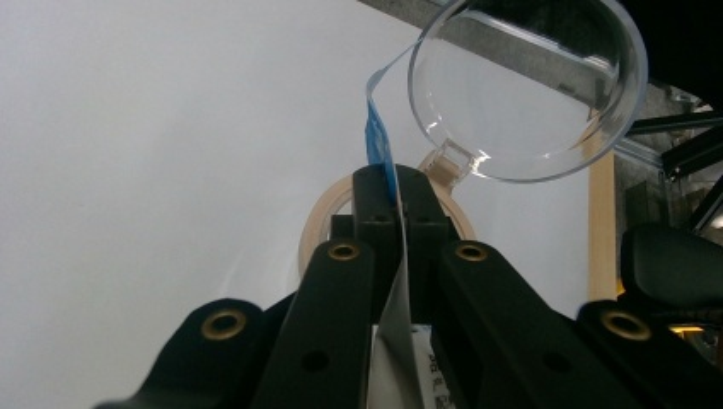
Calculate the distance from the point at 19,133 to the point at 657,87.
A. 9.061 m B. 4.153 m C. 1.903 m D. 0.872 m
Answer: C
how far away is the point at 657,87 from the camera in this shot
A. 0.502 m B. 2.475 m C. 1.454 m D. 0.854 m
Answer: C
Nearer to camera: the point at 178,70, or the point at 560,118?
A. the point at 178,70 B. the point at 560,118
Answer: B
Give me the depth of the point at 606,297.
A. 1.716 m B. 0.290 m C. 0.949 m D. 0.525 m
Answer: B
Work out how far the point at 178,70 is from the point at 606,297.
A. 0.373 m B. 0.243 m
Answer: A
Depth check: which is nearer the camera, the point at 19,133 or the point at 589,99?
A. the point at 589,99 B. the point at 19,133
Answer: A
How far back from the lens is the point at 524,91?
A. 0.144 m B. 0.246 m
Answer: A
